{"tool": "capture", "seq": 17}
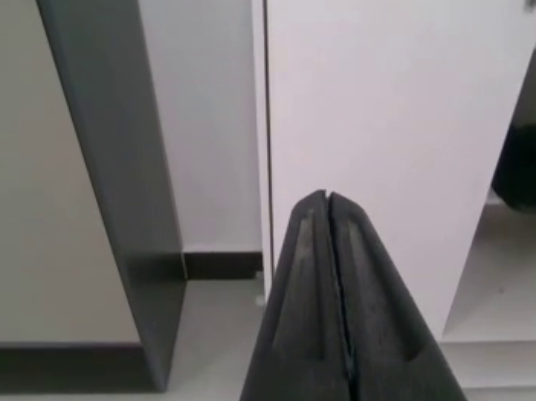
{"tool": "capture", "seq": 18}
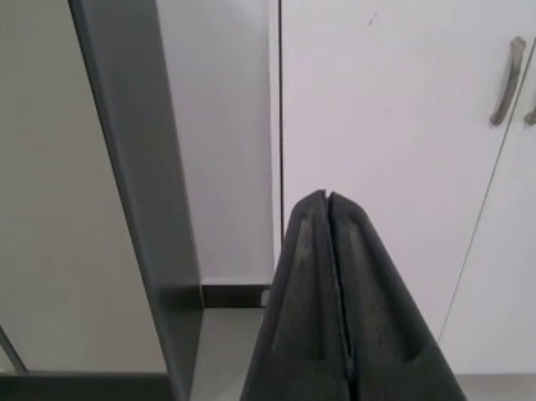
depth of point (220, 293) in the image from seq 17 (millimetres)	963
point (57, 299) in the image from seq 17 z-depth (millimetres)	661
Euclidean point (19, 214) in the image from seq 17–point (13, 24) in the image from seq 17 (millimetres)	218
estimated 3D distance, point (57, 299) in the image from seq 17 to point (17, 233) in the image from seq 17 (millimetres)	116
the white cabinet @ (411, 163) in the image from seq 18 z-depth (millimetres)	562
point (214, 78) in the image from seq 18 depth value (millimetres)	801
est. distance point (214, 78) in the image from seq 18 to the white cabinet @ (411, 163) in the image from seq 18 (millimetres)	372
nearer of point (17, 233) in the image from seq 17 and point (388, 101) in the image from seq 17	point (388, 101) in the image from seq 17
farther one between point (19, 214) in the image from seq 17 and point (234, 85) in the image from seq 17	point (234, 85) in the image from seq 17
